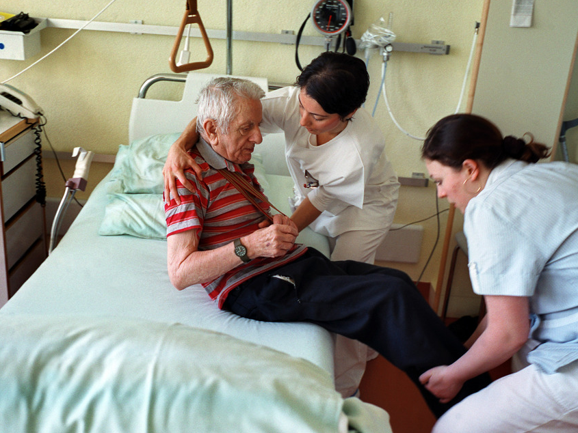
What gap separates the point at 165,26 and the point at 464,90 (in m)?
1.47

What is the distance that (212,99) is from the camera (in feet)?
5.30

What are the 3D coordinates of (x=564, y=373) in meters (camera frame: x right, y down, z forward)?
(0.64, 0.37, 1.36)

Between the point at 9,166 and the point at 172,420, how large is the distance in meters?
1.89

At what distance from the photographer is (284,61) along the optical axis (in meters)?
2.76

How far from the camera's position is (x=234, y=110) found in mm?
1603

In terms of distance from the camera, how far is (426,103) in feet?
9.26

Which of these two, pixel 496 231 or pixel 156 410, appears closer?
pixel 156 410

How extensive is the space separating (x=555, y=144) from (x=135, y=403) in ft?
7.50

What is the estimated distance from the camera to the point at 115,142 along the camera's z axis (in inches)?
114

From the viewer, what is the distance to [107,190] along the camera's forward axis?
2406mm

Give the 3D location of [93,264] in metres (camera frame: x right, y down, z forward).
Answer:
(-0.65, 0.16, 1.87)

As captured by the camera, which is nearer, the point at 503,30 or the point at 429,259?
the point at 503,30

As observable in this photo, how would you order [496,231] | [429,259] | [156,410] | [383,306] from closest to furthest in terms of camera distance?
1. [156,410]
2. [496,231]
3. [383,306]
4. [429,259]

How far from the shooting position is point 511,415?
4.50ft

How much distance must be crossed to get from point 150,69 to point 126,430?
2.26 metres

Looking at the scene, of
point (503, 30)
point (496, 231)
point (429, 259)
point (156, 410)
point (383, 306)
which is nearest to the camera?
point (156, 410)

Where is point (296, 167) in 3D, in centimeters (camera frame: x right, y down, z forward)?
(3, -18, 207)

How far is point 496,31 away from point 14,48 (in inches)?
81.3

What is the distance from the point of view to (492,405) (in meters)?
1.40

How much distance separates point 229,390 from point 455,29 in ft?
7.72

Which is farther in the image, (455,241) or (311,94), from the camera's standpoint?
(455,241)

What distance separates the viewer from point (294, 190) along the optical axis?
2369mm
